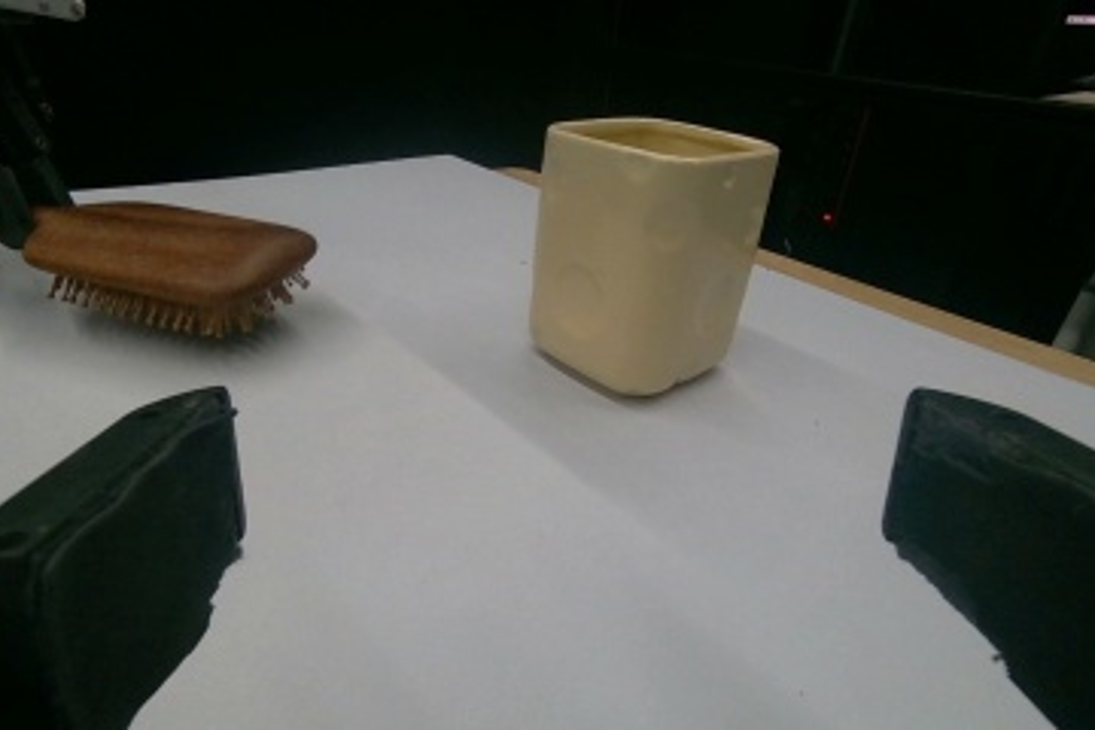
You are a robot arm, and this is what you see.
Should a rope on the hairbrush be pulled rightwards to centre it in the frame?
Options: no | yes
Answer:
yes
To move the hairbrush toward the frame edge it is already nearest, should the wrist yaw left or right?
Options: left | right
Answer:
right
